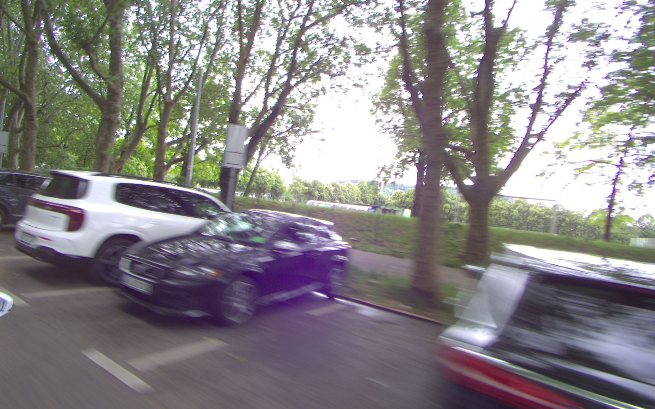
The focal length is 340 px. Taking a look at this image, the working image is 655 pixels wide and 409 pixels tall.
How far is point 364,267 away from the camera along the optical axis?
29.7ft

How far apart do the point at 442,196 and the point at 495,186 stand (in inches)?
275

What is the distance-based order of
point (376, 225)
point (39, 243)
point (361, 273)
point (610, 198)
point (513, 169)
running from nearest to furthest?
point (39, 243) → point (361, 273) → point (513, 169) → point (376, 225) → point (610, 198)

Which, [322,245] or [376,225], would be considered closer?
[322,245]

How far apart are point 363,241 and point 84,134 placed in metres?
51.4

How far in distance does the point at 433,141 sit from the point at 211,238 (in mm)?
4380

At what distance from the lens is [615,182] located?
21042 mm

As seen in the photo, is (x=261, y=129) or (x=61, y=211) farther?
(x=261, y=129)

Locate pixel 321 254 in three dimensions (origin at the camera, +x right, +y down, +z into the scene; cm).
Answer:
(-13, 66, 575)

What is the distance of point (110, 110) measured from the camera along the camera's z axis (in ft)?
44.6

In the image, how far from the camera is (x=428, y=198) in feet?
21.3

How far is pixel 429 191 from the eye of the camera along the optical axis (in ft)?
21.4

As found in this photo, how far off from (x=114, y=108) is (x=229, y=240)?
1239 centimetres

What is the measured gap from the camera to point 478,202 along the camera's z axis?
12.4m

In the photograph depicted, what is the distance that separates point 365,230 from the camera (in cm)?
1842

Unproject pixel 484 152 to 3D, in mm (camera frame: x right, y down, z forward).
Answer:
(5766, -2172, 12442)

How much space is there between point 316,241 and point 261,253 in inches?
59.6

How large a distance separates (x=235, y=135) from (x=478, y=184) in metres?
8.78

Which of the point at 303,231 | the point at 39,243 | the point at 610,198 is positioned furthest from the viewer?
the point at 610,198

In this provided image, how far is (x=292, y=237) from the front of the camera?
711cm

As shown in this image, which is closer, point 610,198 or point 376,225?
point 376,225

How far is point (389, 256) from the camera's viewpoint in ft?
42.1

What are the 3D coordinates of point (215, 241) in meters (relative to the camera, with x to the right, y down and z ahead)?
(-1.58, 0.38, 4.69)
